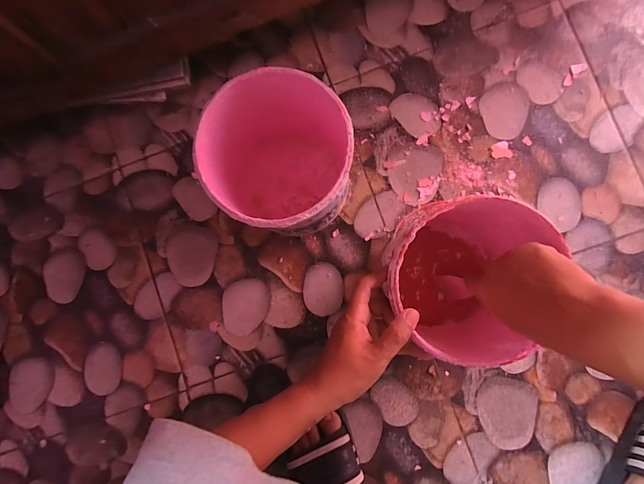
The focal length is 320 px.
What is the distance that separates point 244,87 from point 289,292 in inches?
12.26

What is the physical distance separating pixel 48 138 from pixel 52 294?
27.8 centimetres

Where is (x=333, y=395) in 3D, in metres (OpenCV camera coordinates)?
(0.011, 0.148, 0.309)

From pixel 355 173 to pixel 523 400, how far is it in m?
0.442

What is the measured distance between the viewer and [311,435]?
0.483 metres

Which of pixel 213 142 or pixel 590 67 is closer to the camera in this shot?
pixel 213 142

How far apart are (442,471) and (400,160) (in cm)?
49.4

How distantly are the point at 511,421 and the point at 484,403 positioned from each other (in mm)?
47

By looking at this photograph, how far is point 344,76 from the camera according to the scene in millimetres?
546

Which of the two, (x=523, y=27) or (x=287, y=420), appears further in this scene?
(x=523, y=27)

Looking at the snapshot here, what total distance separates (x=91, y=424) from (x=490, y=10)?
99.4 cm

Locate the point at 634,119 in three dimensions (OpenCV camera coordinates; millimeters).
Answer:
(503, -197, 514)

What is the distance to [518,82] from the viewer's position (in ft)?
1.733

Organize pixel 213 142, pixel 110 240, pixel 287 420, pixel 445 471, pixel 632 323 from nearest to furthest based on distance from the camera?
pixel 632 323
pixel 287 420
pixel 213 142
pixel 445 471
pixel 110 240

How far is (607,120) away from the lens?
51.7 cm

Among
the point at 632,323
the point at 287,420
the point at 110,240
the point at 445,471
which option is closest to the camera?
the point at 632,323

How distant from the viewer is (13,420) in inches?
22.32

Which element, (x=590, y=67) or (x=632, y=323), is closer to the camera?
(x=632, y=323)

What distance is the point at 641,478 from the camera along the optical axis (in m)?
0.434

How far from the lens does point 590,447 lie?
0.482 meters

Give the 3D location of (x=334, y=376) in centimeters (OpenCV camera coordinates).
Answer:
(1.2, 13.1, 31.0)

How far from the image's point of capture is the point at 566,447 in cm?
48.6

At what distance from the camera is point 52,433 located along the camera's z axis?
580 millimetres
